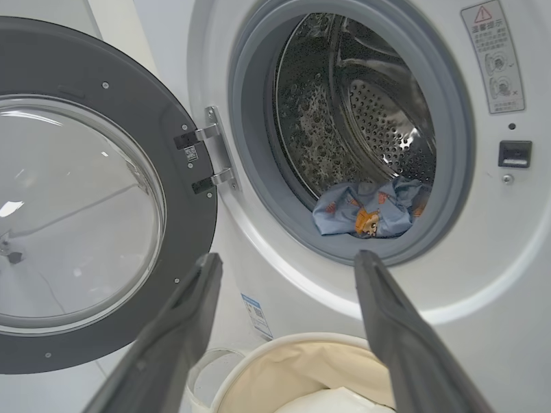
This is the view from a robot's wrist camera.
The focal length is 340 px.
**I need to know: is pixel 27,159 over 10 in from the camera?**
yes

**How far into the scene is the cream basket near 263,386, counting from the camera in inches? No need to be exact.**
about 20 in

**Say the depth of the clothes near 371,208. (Unit: inches) No need to be exact.**
about 19 in

**At what distance from the camera does pixel 377,222 appear in inches? No need to be exact.**
about 18 in

